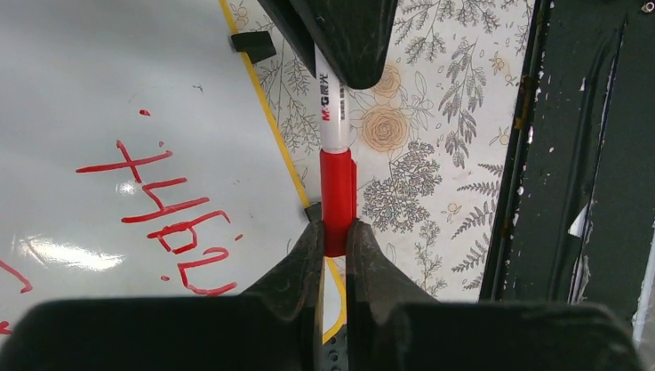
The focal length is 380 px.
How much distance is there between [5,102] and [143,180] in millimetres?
76

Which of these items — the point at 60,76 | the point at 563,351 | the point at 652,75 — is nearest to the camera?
the point at 563,351

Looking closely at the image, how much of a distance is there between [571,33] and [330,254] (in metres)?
0.309

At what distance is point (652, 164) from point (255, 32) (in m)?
0.348

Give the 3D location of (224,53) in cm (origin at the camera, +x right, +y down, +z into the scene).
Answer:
(-7.8, -10.0, 29.3)

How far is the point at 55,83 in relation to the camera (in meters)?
0.221

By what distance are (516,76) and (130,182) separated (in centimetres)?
30.5

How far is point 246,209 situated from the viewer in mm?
279

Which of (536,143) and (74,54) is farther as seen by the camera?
(536,143)

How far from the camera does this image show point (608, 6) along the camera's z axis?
30.1cm

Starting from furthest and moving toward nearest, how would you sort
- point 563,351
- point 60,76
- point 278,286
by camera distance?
1. point 60,76
2. point 278,286
3. point 563,351

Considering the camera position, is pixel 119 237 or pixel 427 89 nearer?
pixel 119 237

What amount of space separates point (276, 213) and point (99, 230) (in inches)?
4.59

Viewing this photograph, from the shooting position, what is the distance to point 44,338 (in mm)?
32

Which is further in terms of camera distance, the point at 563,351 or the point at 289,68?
the point at 289,68

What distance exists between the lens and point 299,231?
30.4 centimetres

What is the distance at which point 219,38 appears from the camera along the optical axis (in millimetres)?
293

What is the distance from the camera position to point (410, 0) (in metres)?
0.317

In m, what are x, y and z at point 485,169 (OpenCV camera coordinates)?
(0.138, -0.014, 0.325)

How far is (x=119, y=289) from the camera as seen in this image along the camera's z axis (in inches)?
8.68

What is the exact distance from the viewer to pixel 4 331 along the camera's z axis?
188mm

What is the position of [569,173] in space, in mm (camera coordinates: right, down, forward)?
(209, -10, 318)

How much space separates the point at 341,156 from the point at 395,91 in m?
0.215
